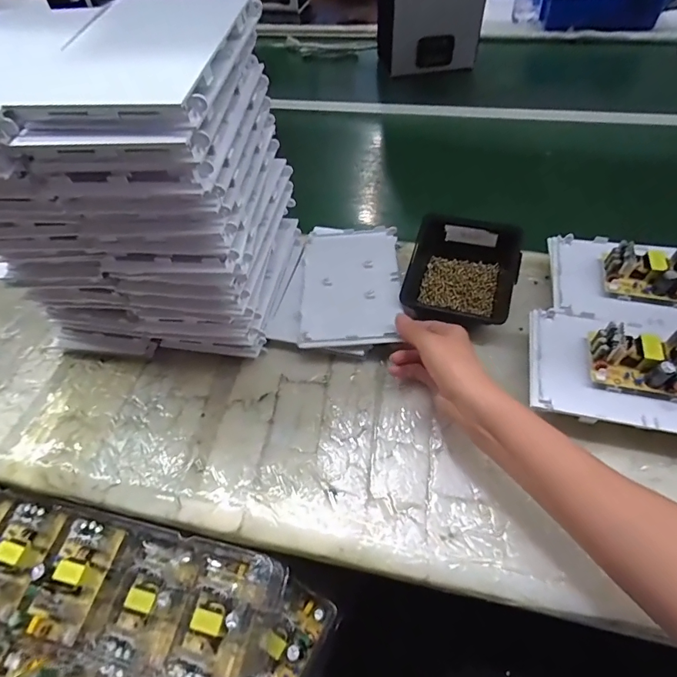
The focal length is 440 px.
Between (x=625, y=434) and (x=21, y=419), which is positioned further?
(x=21, y=419)

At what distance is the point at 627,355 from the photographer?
418mm

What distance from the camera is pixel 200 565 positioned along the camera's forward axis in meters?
0.44

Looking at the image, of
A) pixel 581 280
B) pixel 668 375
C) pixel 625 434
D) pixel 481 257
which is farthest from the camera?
pixel 481 257

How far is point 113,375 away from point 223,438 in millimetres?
170

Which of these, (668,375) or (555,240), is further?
(555,240)

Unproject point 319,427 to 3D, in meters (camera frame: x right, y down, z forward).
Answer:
(-0.020, 0.094, 0.463)

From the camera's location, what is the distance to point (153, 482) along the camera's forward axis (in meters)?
0.44

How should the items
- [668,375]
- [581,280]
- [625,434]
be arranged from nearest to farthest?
[668,375] < [625,434] < [581,280]

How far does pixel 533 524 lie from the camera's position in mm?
389

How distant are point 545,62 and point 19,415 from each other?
52.95 inches

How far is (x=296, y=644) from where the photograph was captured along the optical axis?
0.44 metres

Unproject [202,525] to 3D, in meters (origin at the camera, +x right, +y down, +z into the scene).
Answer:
(-0.128, 0.177, 0.413)

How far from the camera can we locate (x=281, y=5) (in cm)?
122.3

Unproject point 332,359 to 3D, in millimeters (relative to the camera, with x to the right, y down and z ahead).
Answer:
(-7, 25, 518)

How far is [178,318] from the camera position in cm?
45.1

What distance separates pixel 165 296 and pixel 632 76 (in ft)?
3.90

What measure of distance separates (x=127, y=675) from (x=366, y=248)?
51.4cm

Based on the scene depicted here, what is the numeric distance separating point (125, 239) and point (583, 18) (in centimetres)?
118.6

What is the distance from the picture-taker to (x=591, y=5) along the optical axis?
0.99 metres

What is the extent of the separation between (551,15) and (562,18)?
29mm

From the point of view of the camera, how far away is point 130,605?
421 millimetres
